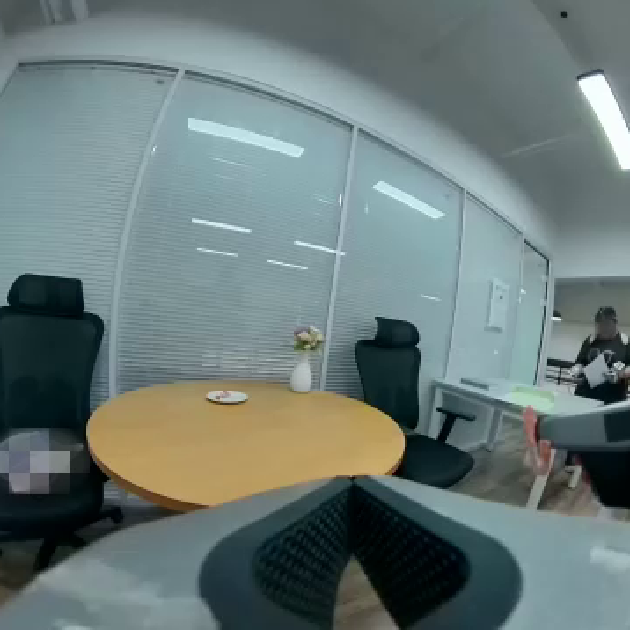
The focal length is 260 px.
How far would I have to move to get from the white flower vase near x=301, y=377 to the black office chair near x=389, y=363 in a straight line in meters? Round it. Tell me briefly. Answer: 0.55 metres or so.
